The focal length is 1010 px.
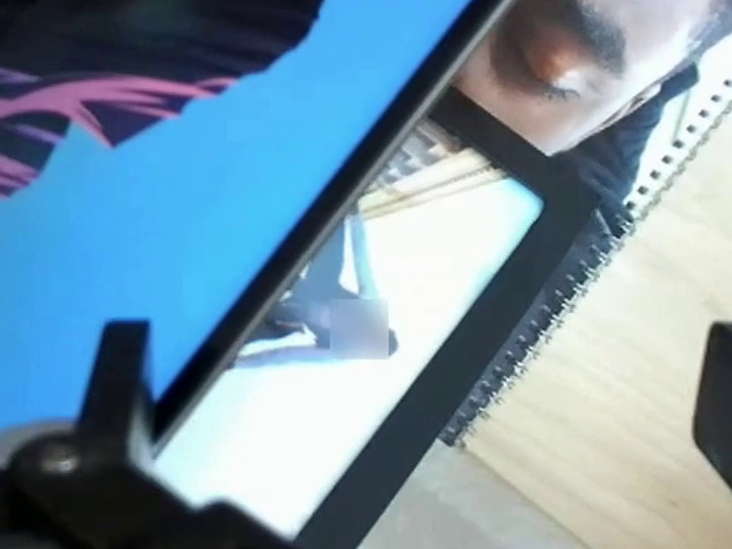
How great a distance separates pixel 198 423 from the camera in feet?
0.987

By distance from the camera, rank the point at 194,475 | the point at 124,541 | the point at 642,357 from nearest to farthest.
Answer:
the point at 124,541
the point at 194,475
the point at 642,357

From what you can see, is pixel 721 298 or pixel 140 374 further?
pixel 721 298

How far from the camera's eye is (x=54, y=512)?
0.341ft

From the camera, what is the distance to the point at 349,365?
32.0 centimetres

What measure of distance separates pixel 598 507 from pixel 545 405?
0.153 ft

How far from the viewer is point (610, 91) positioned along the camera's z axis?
440 mm

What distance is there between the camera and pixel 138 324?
0.149 metres

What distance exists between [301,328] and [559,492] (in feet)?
0.558

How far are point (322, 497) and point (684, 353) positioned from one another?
0.207m

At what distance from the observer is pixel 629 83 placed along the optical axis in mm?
441

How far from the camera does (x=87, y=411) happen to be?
0.417 ft

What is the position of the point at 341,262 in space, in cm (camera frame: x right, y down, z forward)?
(-0.9, -0.4, 33.3)

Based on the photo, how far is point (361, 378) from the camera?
1.046 ft

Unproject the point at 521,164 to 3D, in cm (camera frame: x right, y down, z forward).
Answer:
(5.4, -3.9, 36.4)

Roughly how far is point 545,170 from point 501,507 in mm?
151

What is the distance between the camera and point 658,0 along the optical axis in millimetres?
443

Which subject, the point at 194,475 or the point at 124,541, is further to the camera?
the point at 194,475

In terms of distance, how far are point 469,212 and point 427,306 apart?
0.039 metres

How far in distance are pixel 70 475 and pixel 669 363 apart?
14.55 inches

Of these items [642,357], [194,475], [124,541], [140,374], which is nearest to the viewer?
[124,541]

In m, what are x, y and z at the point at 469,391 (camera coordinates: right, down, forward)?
(0.031, 0.037, 0.325)
